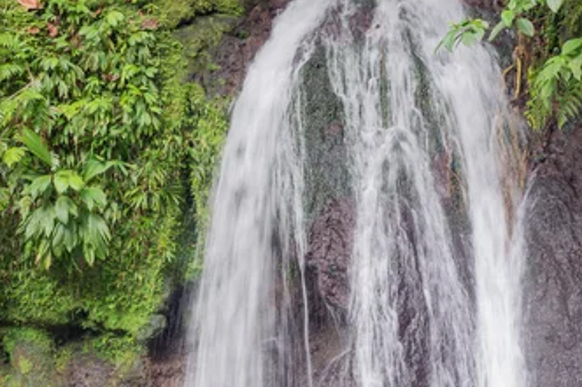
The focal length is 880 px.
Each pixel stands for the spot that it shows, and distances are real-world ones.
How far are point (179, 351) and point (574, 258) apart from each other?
3731 mm

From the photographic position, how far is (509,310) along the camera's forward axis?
773 cm

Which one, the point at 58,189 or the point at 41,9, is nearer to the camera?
the point at 58,189

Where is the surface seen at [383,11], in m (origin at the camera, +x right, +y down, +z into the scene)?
(0.99, -1.95, 9.42)

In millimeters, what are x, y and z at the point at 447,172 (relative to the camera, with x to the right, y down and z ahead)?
(1469, -196, 8203)

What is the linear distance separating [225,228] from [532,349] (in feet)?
9.71

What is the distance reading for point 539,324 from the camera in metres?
7.58

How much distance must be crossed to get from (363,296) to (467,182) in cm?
148

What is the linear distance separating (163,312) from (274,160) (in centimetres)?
177

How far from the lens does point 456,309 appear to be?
7.74m

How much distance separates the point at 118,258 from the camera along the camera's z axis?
8130 mm

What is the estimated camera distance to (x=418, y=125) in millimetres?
8451

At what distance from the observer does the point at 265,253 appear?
26.6 ft

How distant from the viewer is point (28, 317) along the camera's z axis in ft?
26.9

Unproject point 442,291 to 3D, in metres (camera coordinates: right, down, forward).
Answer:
(1.35, 0.88, 7.79)

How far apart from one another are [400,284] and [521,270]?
43.4 inches

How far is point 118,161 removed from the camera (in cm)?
806

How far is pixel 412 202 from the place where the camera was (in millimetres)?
8060

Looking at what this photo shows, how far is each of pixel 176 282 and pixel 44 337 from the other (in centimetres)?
138
